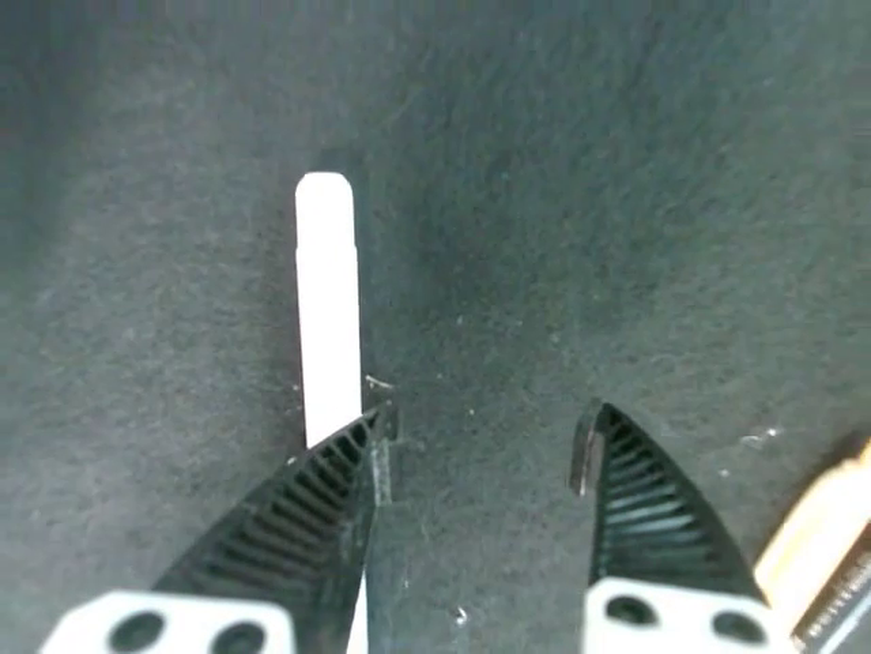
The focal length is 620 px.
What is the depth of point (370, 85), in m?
0.142
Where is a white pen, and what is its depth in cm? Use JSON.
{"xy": [325, 299], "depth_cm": 15.5}
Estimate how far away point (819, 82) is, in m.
0.152
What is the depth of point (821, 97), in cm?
15.3
